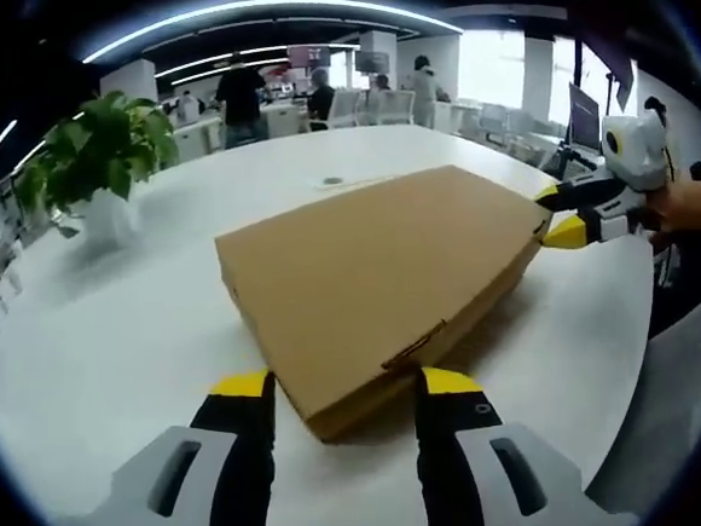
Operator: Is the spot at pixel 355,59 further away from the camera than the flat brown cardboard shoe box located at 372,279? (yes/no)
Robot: yes
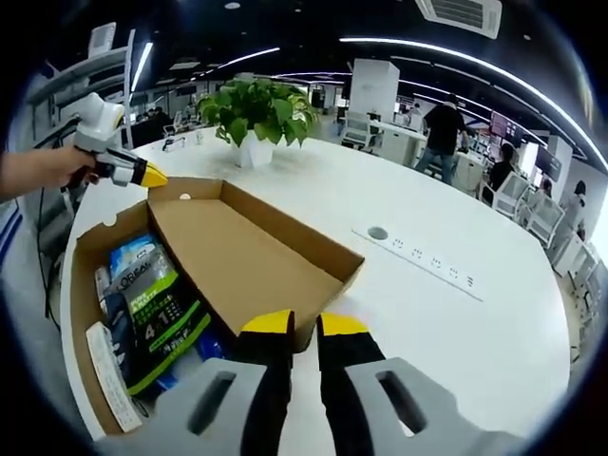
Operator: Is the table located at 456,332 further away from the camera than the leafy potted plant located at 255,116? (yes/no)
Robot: no
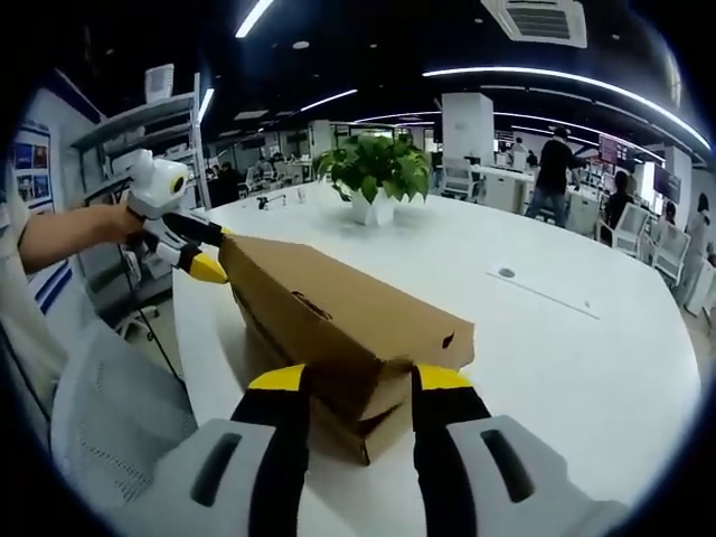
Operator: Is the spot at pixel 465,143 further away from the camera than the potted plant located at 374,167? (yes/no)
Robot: yes
